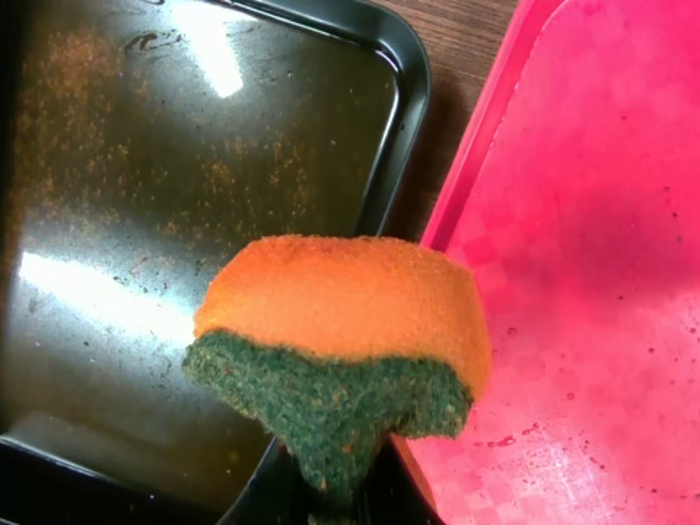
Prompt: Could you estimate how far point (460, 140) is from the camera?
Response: 19.7 cm

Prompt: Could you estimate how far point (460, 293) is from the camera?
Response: 8.0 cm

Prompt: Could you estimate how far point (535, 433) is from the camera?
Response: 22.9 cm

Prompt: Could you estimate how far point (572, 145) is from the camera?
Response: 19.2 cm

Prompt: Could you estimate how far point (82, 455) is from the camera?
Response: 25.9 cm

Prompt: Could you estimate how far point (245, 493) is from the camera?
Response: 6.2 cm

